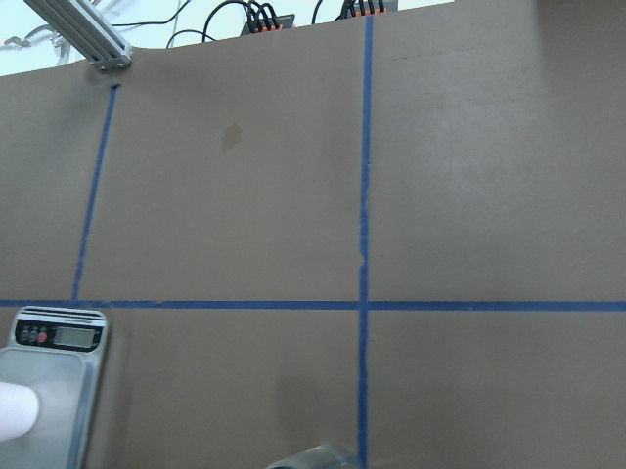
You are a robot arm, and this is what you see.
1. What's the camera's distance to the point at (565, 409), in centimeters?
42.3
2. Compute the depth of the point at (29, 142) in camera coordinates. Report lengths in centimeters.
72.2
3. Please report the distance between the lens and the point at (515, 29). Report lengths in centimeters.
55.6
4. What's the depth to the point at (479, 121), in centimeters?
53.2
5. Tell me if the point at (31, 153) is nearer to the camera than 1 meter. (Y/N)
Y.
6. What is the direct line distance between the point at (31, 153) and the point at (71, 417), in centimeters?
42.5
